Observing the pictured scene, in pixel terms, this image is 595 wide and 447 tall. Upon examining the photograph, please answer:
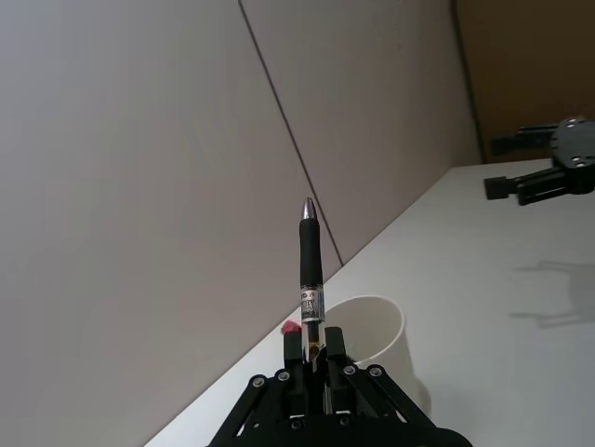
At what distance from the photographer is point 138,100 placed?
42.7cm

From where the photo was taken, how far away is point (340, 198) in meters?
0.649

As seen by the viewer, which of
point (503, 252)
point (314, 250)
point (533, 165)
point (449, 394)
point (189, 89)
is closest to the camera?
point (314, 250)

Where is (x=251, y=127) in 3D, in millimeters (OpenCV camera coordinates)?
(-69, -131, 527)

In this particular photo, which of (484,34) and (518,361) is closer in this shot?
(518,361)

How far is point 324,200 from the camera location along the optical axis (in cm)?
62.4

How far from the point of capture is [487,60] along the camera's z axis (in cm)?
80.6

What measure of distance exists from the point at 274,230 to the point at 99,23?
336 millimetres

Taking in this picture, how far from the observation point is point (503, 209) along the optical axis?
2.081ft

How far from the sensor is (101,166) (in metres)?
0.404

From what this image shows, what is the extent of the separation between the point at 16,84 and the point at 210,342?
365mm

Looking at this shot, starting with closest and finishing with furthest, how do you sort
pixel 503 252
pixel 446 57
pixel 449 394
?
pixel 449 394 → pixel 503 252 → pixel 446 57

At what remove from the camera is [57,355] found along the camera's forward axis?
38.1 cm

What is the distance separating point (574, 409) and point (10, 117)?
567 millimetres

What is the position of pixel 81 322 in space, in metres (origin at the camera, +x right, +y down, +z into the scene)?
(-0.237, 0.114, 0.395)

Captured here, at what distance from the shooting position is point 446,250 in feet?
1.914

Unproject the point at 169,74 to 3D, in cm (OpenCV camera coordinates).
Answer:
(-16.0, -17.7, 44.9)

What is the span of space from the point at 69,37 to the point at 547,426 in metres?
0.574

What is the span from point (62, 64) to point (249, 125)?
9.07 inches

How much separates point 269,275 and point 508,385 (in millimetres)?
331

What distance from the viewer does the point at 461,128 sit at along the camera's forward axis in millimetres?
905

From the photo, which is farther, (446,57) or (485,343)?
(446,57)
